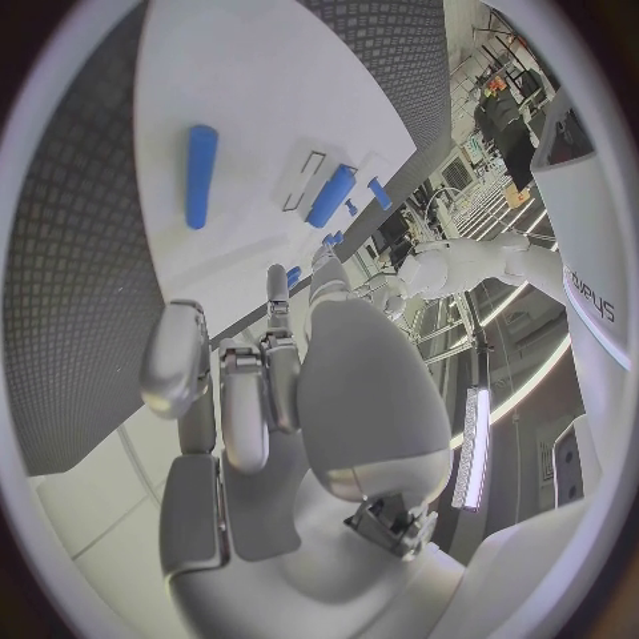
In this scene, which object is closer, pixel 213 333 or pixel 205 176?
pixel 205 176

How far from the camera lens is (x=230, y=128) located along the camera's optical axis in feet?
0.239

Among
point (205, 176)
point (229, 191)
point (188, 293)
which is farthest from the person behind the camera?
point (188, 293)

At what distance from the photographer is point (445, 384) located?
1802mm

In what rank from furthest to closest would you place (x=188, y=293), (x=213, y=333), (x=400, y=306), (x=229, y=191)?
(x=400, y=306) > (x=213, y=333) > (x=188, y=293) > (x=229, y=191)

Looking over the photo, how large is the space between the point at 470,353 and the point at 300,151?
2.779 metres

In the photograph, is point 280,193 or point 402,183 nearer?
point 280,193

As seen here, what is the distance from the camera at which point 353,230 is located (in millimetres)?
468

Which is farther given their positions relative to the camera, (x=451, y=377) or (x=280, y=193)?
(x=451, y=377)

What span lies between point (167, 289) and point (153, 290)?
0.043 ft

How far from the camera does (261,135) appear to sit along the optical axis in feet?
0.293

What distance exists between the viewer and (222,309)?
27.3 cm

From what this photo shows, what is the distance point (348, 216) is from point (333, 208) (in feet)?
0.555

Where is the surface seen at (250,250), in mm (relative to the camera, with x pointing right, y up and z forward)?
(-74, 64, 199)

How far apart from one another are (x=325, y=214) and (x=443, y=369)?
8.043ft

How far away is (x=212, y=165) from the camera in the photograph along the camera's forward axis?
0.234 feet

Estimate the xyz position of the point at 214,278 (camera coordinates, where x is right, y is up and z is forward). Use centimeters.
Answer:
(-11.4, 3.7, 18.8)

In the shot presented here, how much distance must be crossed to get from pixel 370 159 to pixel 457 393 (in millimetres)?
2501

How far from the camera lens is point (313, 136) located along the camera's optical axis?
4.54 inches

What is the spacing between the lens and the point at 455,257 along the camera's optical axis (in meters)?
0.340

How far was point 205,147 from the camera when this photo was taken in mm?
61

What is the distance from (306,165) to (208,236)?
94mm

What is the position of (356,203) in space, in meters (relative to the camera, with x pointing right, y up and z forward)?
(0.076, 0.165, 0.287)
